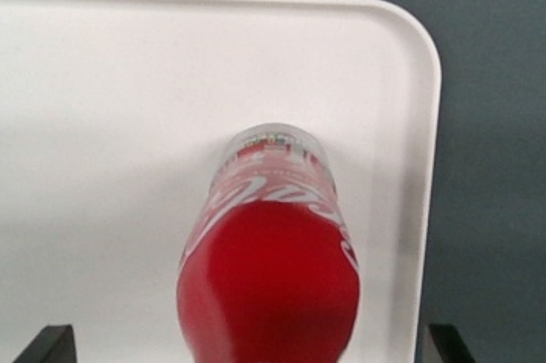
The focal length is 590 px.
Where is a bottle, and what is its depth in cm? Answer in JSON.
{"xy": [269, 279], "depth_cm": 14.2}
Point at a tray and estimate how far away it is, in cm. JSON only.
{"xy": [3, 149], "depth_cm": 27.3}
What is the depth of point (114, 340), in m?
0.29
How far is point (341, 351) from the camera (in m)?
0.14
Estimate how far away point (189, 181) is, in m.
0.28
